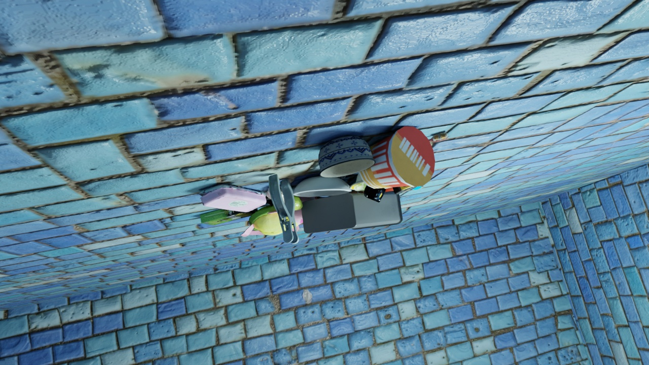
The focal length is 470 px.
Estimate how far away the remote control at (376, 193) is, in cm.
116.6
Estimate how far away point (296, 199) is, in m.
1.205
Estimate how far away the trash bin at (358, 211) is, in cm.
129.8
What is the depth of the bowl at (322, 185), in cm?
118.9
